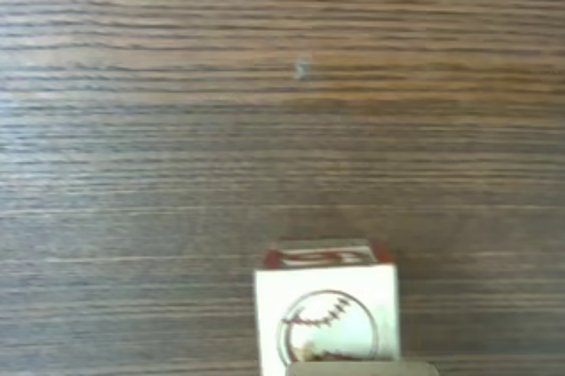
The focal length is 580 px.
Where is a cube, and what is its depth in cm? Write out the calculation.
Location: (323, 278)
Endpoints: (257, 327), (397, 318)
Apparent size = √((397 − 257)² + (327 − 318)²) = 140 px
True size ≈ 2.9 cm
Distance = focal length × true size / apparent size = 580 × 2.9 / 140 = 12.0 cm
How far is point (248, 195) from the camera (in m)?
0.174
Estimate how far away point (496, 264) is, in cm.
18.3
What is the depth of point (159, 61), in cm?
16.7
